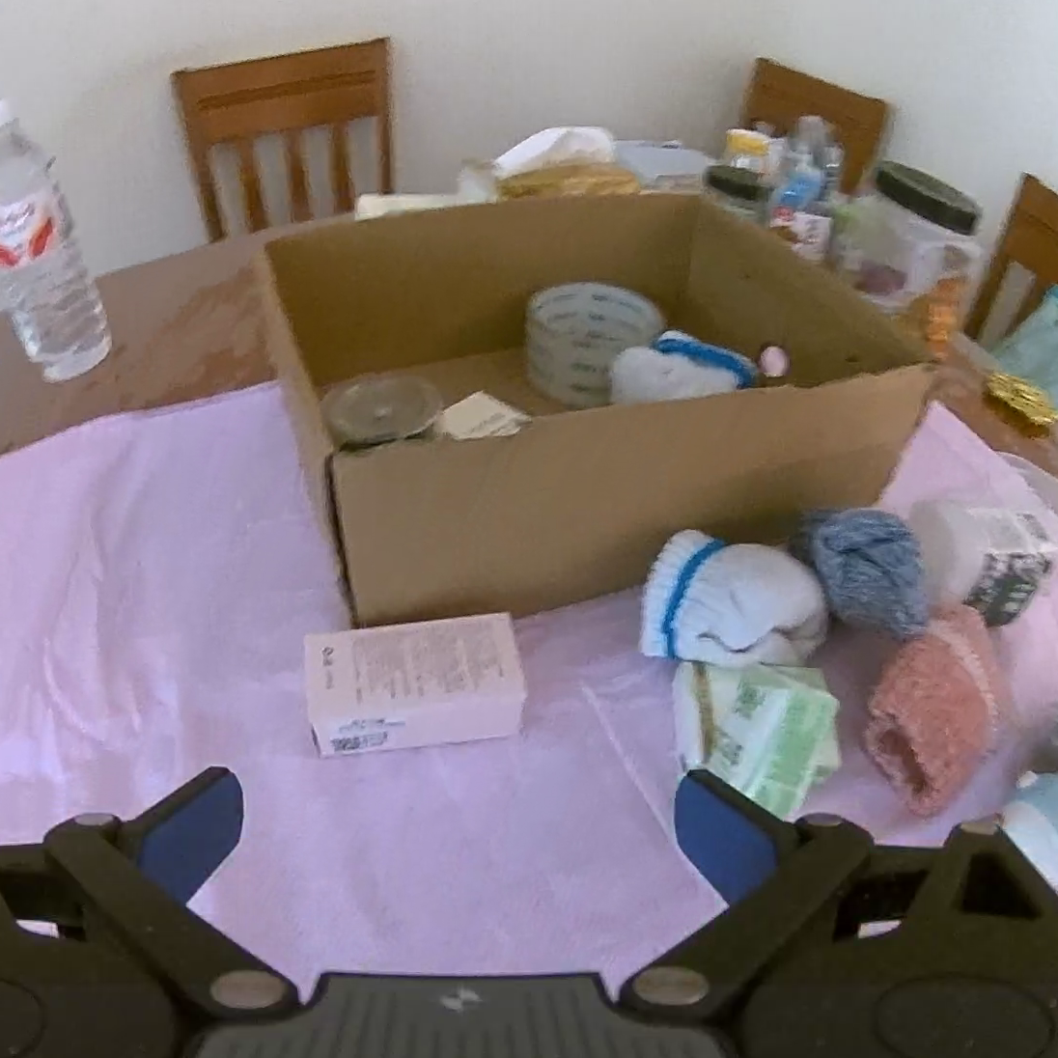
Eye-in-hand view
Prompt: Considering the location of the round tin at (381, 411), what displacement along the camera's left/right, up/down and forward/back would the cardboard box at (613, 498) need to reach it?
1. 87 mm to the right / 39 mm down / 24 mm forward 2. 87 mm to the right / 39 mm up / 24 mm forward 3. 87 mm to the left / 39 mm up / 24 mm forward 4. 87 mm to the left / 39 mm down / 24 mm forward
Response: 3. 87 mm to the left / 39 mm up / 24 mm forward

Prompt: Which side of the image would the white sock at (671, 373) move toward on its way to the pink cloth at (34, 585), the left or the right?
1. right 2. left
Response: 2. left

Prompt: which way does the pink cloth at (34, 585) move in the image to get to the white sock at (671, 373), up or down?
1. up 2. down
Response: 1. up

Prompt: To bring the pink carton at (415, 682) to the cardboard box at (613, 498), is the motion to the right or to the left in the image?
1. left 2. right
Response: 2. right

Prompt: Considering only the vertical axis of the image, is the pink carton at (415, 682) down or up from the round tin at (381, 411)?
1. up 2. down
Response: 2. down

